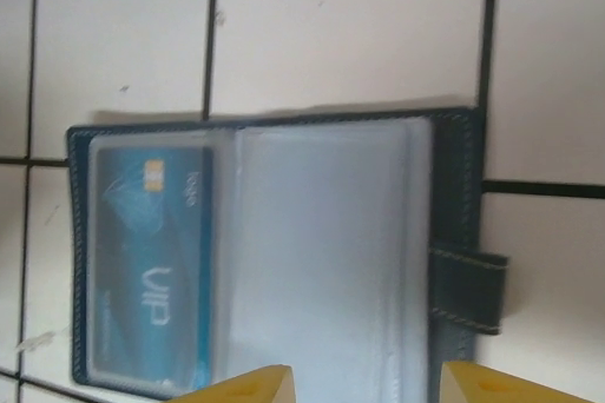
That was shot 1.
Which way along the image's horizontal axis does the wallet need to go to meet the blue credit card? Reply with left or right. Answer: Left.
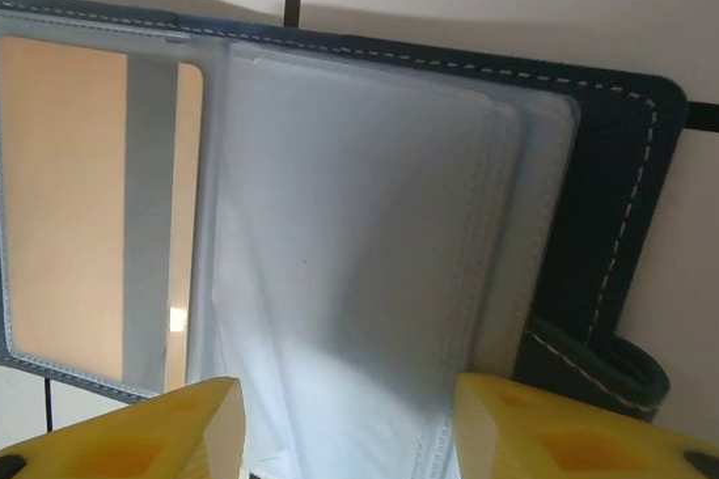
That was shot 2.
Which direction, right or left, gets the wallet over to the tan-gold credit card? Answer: Left.
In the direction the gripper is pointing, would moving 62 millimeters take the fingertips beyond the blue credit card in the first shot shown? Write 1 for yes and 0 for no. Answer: 0
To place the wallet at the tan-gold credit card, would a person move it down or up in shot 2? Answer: Up.
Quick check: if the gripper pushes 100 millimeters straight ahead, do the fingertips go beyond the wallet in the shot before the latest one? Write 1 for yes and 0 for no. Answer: 1
